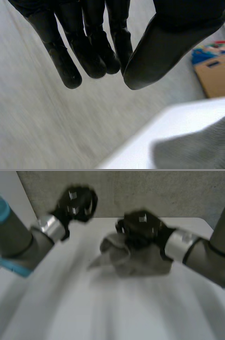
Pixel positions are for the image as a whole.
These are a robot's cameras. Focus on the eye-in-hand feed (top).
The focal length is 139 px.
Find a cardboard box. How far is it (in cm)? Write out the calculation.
Location: (212, 75)
Endpoints: (209, 59), (213, 97)
Apparent span = sqrt((213 - 209)^2 + (97 - 59)^2) = 38 px
Physical span: about 31.6 cm
Depth = focal length * physical span / apparent span = 139 * 31.6 / 38 = 115.6 cm
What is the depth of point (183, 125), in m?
0.611
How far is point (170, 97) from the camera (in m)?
0.981
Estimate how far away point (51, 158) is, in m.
0.506
